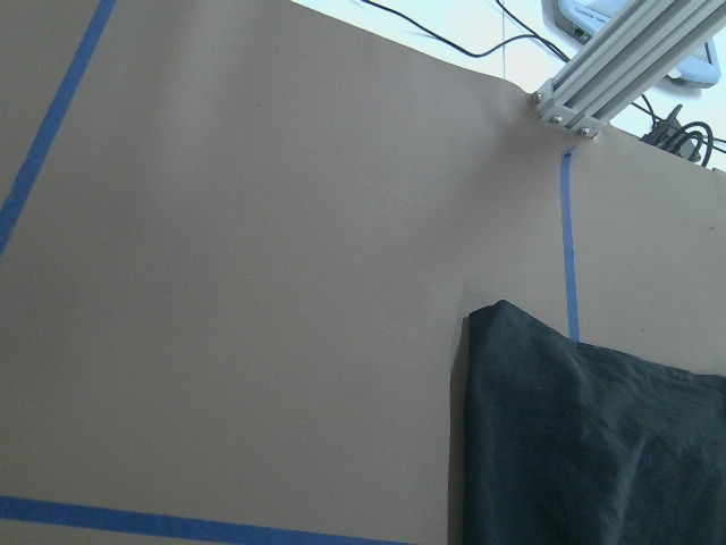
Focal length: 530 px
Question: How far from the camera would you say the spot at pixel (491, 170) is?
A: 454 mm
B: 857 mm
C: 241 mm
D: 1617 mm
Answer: A

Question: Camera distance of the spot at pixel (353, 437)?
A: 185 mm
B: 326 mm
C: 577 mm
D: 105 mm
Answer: B

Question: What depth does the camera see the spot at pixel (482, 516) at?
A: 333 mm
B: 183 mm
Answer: A

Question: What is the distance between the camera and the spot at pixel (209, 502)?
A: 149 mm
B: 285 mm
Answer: B

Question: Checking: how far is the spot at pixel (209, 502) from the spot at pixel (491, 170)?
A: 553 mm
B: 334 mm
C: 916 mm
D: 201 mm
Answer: B

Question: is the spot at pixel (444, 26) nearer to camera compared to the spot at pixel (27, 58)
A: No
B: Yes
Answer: A

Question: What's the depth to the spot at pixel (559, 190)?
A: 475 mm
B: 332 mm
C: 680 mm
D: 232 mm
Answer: A

